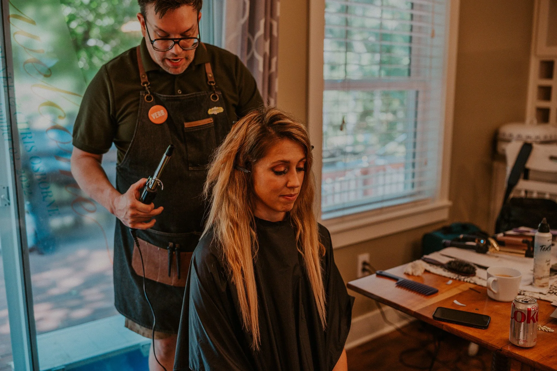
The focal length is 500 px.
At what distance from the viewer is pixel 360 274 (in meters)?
2.81

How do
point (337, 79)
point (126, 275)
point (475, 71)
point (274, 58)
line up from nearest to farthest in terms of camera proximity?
point (126, 275) → point (274, 58) → point (337, 79) → point (475, 71)

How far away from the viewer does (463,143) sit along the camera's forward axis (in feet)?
10.8

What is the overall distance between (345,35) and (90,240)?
1.52m

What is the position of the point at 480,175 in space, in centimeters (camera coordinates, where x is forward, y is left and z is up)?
(346, -139, 7)

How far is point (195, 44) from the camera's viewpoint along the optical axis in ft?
5.12

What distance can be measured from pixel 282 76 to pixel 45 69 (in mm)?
995

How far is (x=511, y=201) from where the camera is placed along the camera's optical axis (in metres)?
2.84

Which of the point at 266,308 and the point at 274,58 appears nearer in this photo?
the point at 266,308

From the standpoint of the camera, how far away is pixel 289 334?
1.41m

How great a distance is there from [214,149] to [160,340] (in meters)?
0.69

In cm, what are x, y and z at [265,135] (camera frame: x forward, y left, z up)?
(140, 4, 14)

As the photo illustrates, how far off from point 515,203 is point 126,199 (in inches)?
87.9

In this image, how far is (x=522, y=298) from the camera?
51.6 inches

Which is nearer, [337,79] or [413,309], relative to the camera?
[413,309]

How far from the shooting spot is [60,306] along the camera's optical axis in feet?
6.27

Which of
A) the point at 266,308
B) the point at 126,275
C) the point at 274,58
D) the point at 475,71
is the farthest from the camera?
the point at 475,71

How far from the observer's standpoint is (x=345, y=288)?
5.18 ft

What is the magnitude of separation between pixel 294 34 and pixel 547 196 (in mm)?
1832

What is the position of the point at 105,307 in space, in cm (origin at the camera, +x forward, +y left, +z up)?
(202, 69, -49)

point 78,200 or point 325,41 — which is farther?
point 325,41

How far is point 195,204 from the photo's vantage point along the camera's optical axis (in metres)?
1.64

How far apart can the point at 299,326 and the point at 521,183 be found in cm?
219
